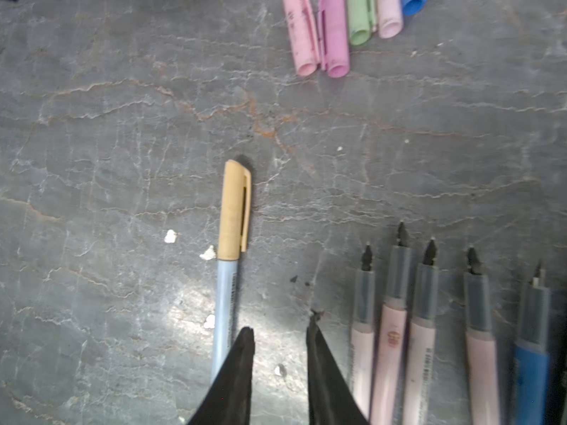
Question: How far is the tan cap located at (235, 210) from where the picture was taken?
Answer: 145 mm.

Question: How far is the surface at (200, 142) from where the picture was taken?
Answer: 164 mm.

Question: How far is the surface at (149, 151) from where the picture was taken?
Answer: 168 mm.

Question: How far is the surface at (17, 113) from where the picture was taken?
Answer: 182 mm.

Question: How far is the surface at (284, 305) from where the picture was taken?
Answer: 149 mm.

